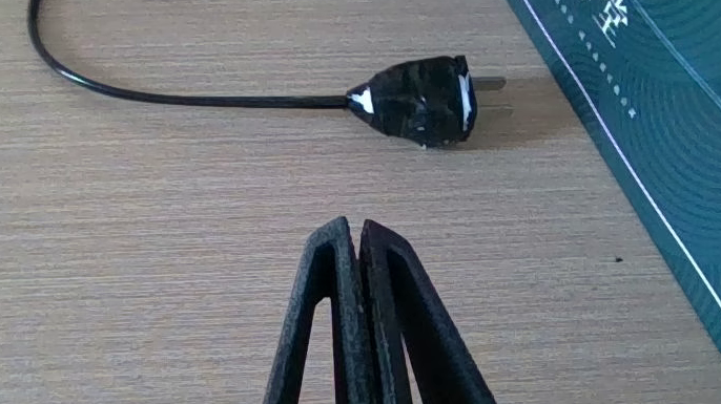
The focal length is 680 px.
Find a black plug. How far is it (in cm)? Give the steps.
Location: (415, 102)
Endpoints: (357, 115), (474, 96)
Span in pixels = sqrt((474 - 357)**2 + (115 - 96)**2) = 119 px
Real span ~ 4.6 cm
Depth = focal length * real span / span in pixels = 680 * 4.6 / 119 = 26.3 cm
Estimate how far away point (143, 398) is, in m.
0.22
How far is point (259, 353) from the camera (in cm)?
23.1
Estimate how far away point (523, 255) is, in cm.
25.5
